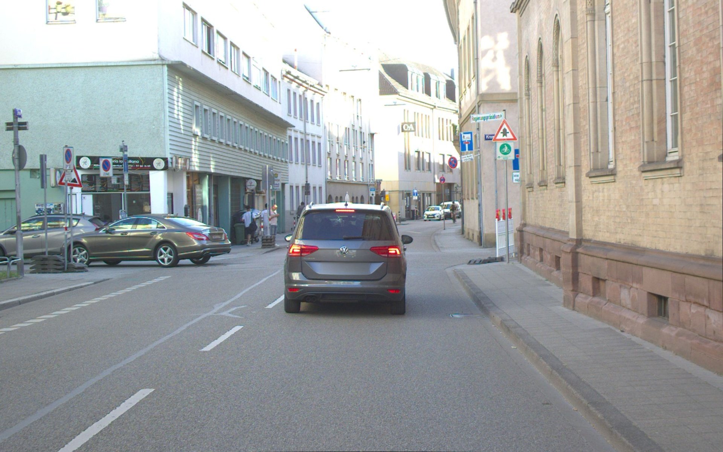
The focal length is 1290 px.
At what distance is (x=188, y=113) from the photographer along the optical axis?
4361cm

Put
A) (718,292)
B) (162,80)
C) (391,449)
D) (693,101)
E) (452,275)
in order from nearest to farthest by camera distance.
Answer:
(391,449)
(718,292)
(693,101)
(452,275)
(162,80)

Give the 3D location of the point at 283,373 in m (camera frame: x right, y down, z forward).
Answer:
(-0.70, 1.39, 11.88)

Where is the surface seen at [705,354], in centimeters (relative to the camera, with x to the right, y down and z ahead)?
(303, 116, 1131)

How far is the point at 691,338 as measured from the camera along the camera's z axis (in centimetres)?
1182

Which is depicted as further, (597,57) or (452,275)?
(452,275)

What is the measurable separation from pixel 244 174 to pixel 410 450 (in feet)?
167

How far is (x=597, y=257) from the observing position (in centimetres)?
1638

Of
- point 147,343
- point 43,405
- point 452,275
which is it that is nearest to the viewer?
point 43,405

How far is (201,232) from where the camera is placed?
3393 centimetres

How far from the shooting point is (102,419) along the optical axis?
30.4ft

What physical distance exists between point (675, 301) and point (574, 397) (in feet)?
10.1

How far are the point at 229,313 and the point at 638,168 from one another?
21.7 ft

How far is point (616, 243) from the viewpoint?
15.7m

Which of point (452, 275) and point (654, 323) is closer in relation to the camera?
point (654, 323)

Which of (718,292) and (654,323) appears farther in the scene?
(654,323)

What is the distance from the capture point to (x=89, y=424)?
29.9ft

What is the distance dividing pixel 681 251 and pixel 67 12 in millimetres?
36201

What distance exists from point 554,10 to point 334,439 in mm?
17186

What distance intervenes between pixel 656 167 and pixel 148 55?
3106 centimetres

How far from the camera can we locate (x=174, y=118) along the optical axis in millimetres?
42431

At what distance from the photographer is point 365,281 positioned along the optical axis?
17890 mm

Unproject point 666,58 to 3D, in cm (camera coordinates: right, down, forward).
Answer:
(319, -167, 1338)
